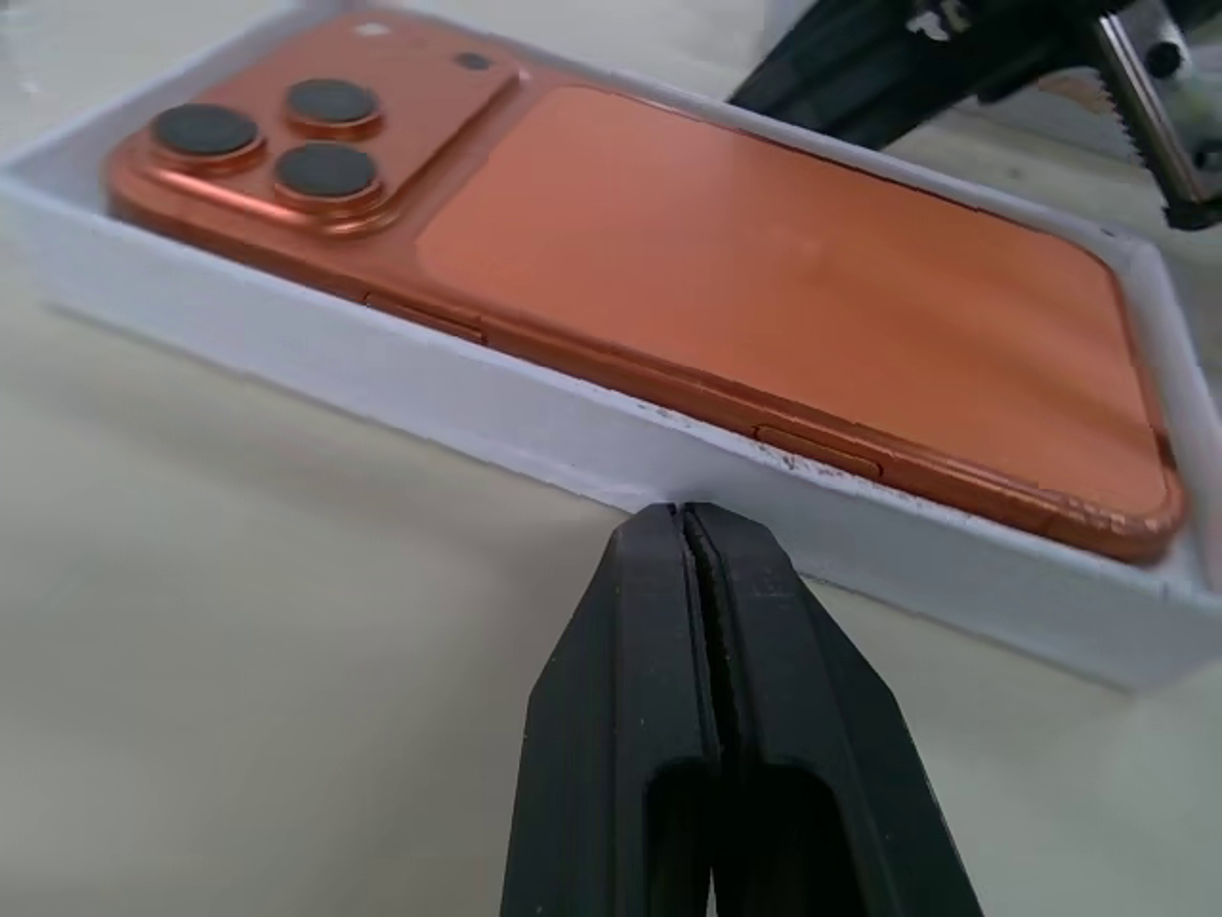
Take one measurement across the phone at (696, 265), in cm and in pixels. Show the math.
Physical span ≈ 15.6 cm
Endpoints: (202, 94), (1161, 426)
Apparent span = √((1161 - 202)² + (426 - 94)²) = 1015 px
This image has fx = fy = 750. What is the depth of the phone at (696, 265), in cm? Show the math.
Depth = focal length · physical span / apparent span = 750 · 15.6 / 1015 = 11.5 cm
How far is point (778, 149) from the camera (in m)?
0.144
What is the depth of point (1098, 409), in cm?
10.9
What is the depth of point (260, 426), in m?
0.105
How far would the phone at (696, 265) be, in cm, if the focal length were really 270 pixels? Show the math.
Depth = focal length · physical span / apparent span = 270 · 15.6 / 1015 = 4.1 cm
